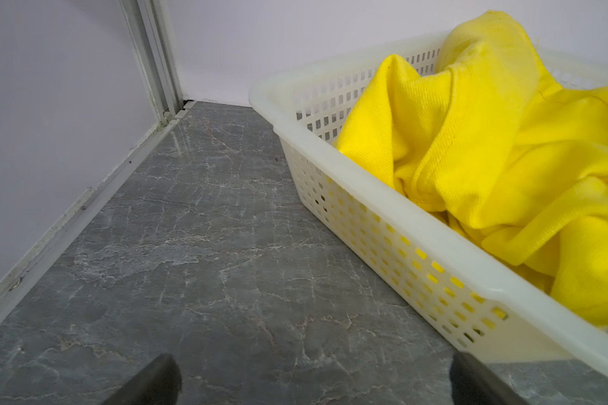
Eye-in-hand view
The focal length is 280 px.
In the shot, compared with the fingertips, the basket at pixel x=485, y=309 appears higher.
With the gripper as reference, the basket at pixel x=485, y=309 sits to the right.
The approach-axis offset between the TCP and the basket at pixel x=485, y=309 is 3.8 cm.
